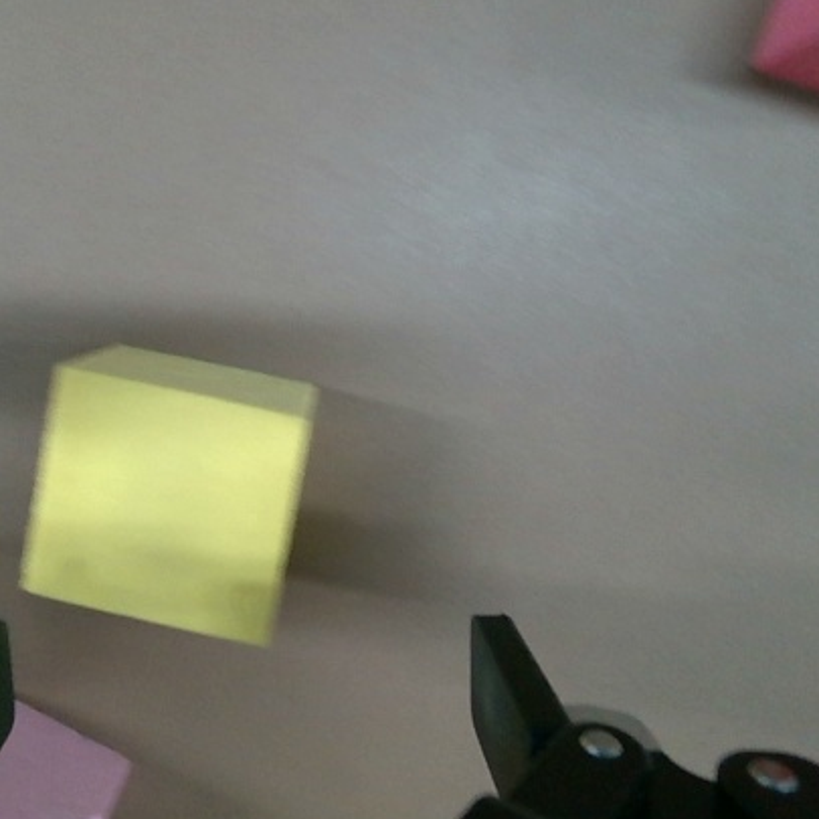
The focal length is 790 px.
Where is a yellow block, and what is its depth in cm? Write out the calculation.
Position in the image: (174, 456)
Endpoints: (39, 466), (293, 514)
Span in the image = sqrt((293 - 39)^2 + (514 - 466)^2) = 258 px
True span ≈ 6.4 cm
Depth = focal length * true span / span in the image = 790 * 6.4 / 258 = 19.6 cm
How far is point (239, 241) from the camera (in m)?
0.243
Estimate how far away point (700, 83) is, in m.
0.231
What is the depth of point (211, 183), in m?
0.242
